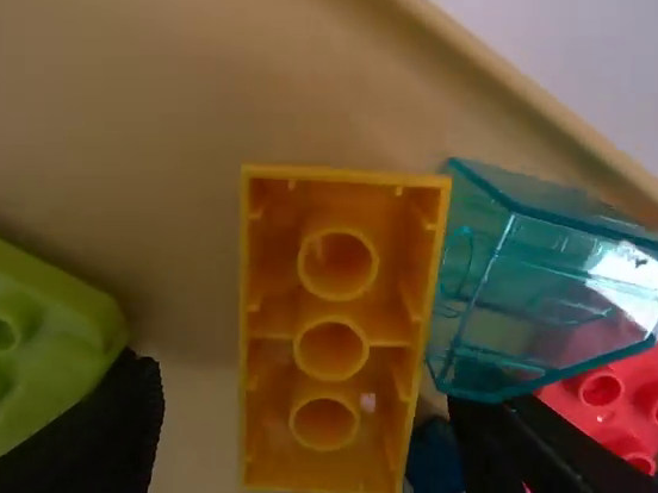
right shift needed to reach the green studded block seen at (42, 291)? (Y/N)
N
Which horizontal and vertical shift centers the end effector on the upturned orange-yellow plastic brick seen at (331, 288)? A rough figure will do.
Right by 0 cm and up by 3 cm
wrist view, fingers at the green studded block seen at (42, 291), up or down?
Up
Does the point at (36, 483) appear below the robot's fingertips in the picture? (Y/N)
Y
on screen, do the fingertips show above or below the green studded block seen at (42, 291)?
Below
